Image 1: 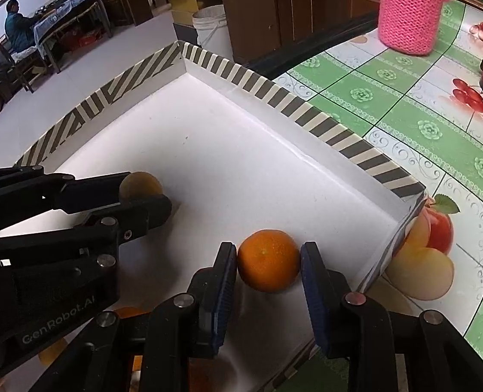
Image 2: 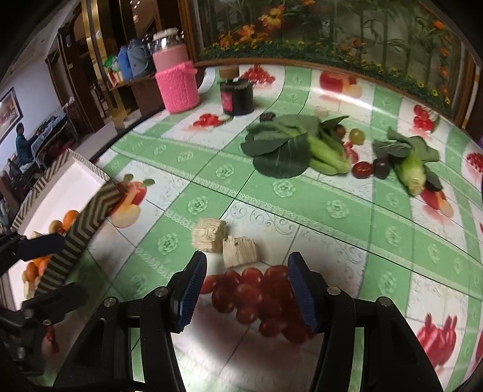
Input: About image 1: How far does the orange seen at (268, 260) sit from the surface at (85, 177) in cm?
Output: approx 16.0 centimetres
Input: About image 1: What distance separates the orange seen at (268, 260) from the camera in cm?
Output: About 11.2 centimetres.
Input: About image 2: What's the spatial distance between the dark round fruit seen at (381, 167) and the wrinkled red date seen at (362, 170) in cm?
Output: My estimate is 3.1 centimetres.
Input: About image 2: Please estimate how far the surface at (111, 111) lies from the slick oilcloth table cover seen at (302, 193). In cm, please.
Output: Just about 248.0 centimetres.
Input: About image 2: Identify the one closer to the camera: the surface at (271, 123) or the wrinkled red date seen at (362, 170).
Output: That's the wrinkled red date seen at (362, 170).
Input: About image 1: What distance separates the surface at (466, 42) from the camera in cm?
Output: I'd say 23.4 centimetres.
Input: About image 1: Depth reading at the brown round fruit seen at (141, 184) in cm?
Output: Looks like 14.7 centimetres.
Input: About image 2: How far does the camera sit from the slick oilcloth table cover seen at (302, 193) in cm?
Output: Looks like 18.1 centimetres.
